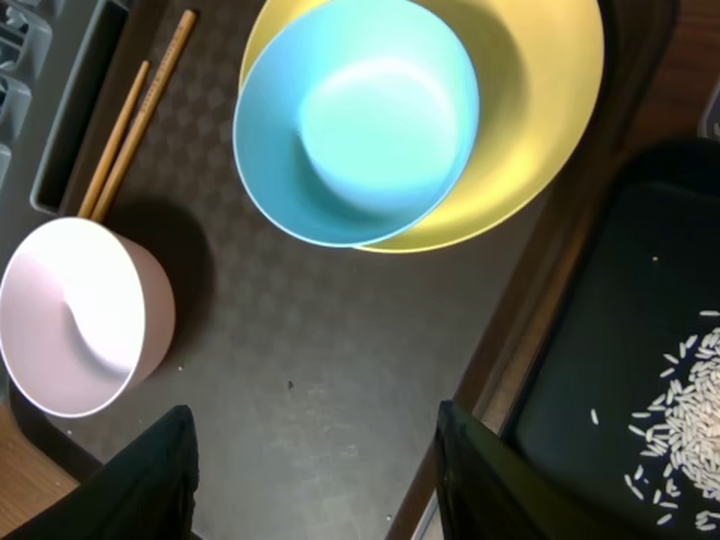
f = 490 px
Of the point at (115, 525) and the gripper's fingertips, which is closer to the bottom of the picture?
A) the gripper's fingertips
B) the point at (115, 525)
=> B) the point at (115, 525)
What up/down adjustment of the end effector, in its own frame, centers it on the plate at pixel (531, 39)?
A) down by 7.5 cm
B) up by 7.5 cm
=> B) up by 7.5 cm
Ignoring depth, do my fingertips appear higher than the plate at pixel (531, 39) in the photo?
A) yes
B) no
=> B) no
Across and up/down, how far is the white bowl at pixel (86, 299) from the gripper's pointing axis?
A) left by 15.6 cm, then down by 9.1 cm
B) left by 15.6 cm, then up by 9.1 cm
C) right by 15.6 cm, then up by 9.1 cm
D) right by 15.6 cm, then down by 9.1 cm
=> A) left by 15.6 cm, then down by 9.1 cm
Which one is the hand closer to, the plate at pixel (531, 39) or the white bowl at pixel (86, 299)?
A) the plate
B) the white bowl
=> A) the plate
